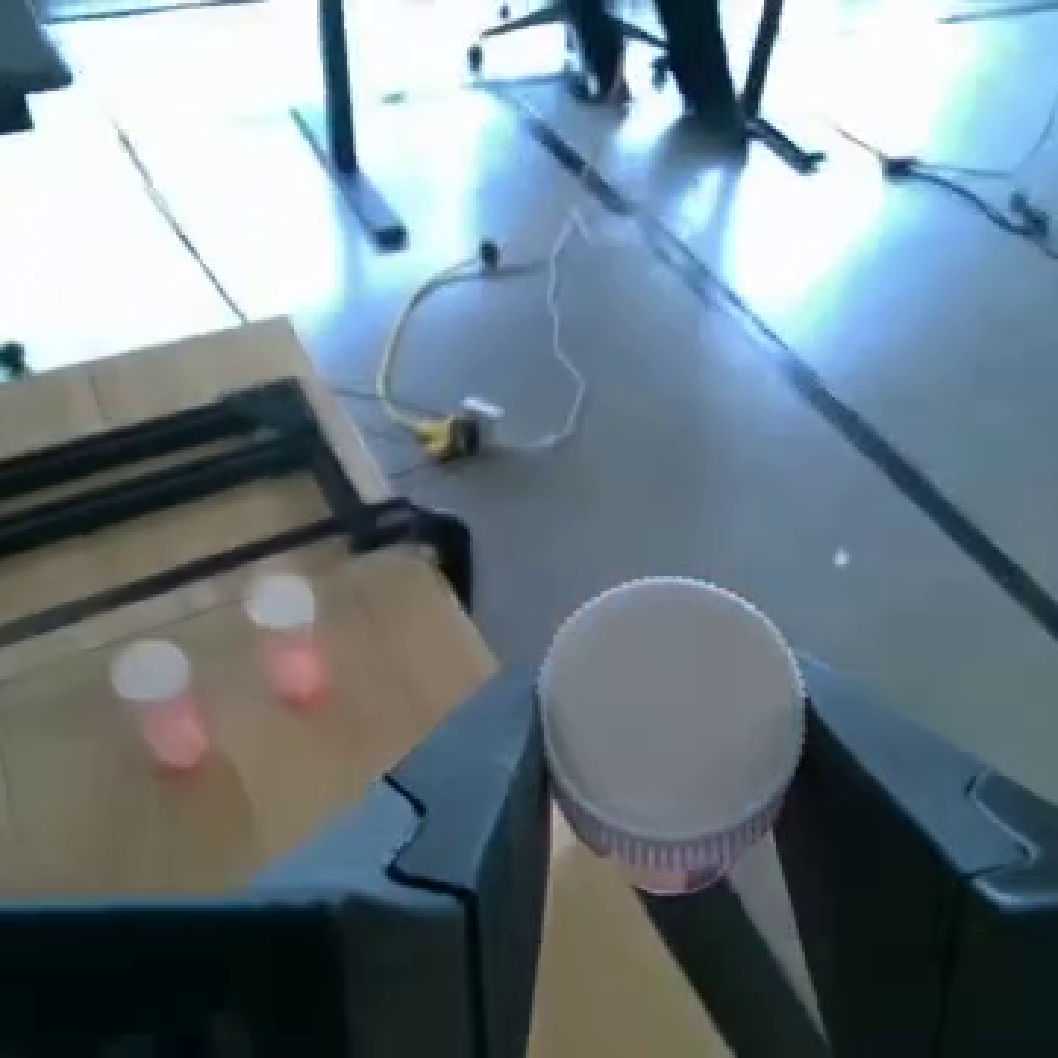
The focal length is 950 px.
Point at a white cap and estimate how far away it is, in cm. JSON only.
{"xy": [674, 715], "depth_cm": 9.0}
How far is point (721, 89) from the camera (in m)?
2.937
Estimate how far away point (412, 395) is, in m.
2.048
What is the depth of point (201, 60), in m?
2.918
